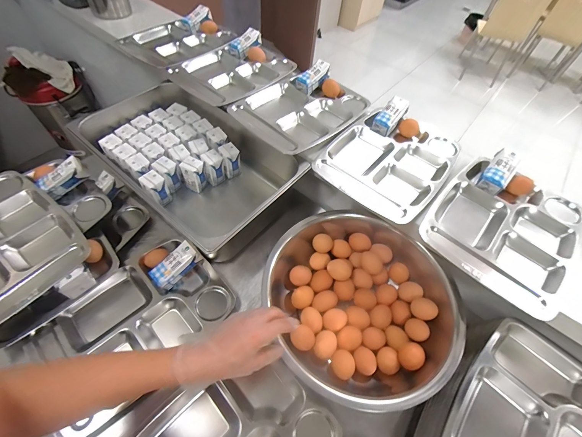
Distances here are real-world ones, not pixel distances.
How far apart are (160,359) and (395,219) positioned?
45.7 cm

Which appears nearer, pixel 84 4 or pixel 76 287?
pixel 76 287

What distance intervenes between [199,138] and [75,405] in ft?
1.986

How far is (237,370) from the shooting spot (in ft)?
1.229

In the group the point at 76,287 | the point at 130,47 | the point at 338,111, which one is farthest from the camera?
the point at 130,47

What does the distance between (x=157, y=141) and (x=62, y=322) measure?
0.451 metres

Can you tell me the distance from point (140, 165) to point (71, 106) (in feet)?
3.258

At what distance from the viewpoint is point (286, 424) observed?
47.1 centimetres

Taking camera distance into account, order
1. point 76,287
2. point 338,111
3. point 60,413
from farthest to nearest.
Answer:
point 338,111
point 76,287
point 60,413

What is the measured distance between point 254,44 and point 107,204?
636 millimetres

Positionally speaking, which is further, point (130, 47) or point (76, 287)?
point (130, 47)

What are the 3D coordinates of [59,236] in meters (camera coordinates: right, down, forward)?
(-0.477, 0.037, 0.577)

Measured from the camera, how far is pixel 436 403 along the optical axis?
48.3cm

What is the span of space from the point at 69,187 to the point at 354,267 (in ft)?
2.250

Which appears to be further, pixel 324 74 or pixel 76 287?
pixel 324 74

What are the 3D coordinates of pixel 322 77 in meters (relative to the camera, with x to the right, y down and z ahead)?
(0.088, -0.394, 0.781)

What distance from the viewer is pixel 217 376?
0.370 m

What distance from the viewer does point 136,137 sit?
713 millimetres

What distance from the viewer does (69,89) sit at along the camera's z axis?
121.5 centimetres

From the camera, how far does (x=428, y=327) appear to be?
0.539 meters

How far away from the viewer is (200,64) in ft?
2.738

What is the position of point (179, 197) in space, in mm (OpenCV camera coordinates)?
(-286, -55, 719)

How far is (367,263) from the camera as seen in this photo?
61.9 cm
